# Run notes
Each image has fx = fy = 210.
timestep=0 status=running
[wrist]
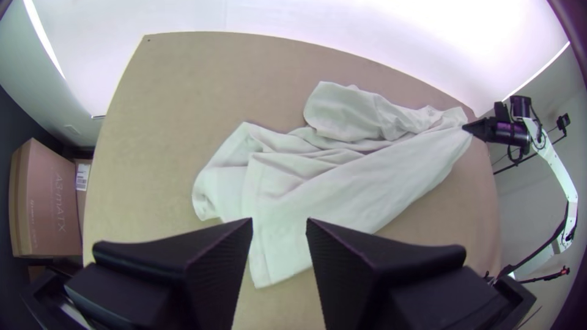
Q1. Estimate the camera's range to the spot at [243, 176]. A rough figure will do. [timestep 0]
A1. It's roughly 30 centimetres from the lens.

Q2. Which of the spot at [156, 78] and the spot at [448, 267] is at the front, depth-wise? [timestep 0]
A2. The spot at [448, 267] is nearer the lens.

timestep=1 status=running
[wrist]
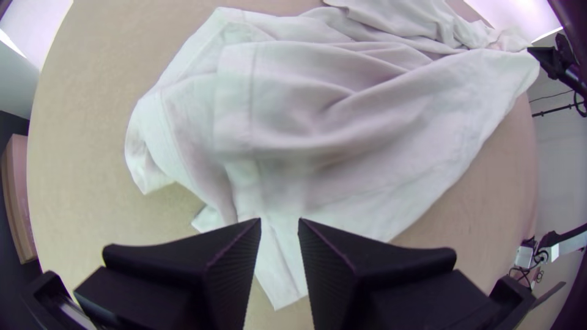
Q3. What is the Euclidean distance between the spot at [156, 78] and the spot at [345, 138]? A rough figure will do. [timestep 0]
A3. Best guess: 37 centimetres.

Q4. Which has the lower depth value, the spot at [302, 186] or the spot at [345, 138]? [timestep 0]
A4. The closer one is the spot at [302, 186].

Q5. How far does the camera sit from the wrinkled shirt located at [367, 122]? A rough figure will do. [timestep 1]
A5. Its depth is about 14 centimetres.

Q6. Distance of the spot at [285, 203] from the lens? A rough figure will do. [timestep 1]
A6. I'd estimate 14 centimetres.

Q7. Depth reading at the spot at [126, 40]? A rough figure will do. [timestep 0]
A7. It's 36 centimetres away.

